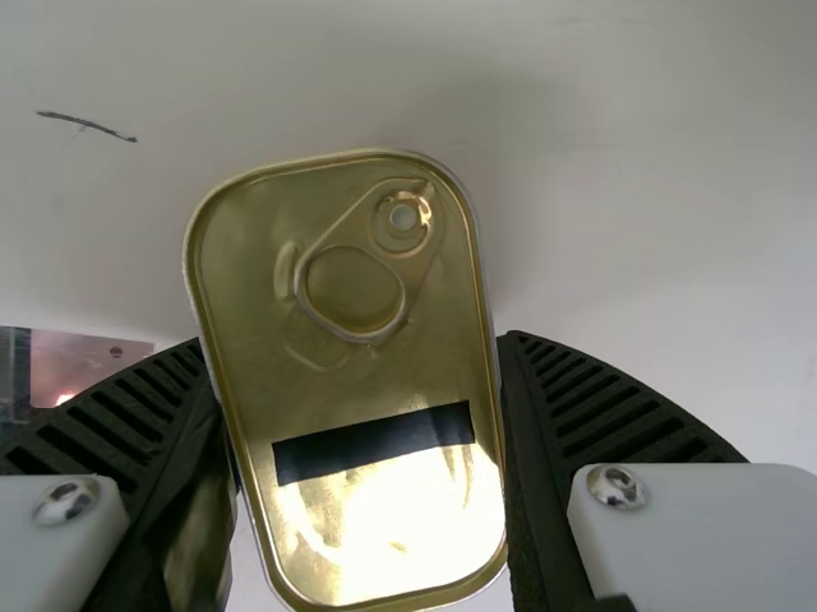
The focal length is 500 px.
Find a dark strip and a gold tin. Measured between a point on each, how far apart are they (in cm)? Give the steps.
Dark strip: pixel (369, 443), depth ≈ 10.1 cm
Gold tin: pixel (351, 381), depth ≈ 9.9 cm
Difference in the image plane ≈ 1.3 cm
Depth difference = 10.1 - 9.9 = 0.2 cm
Distance = sqrt(difference in the image plane^2 + depth difference^2) = sqrt(1.3^2 + 0.2^2) = 1.3 cm
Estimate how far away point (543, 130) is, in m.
0.14
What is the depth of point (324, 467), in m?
0.10
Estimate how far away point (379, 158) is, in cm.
9.5
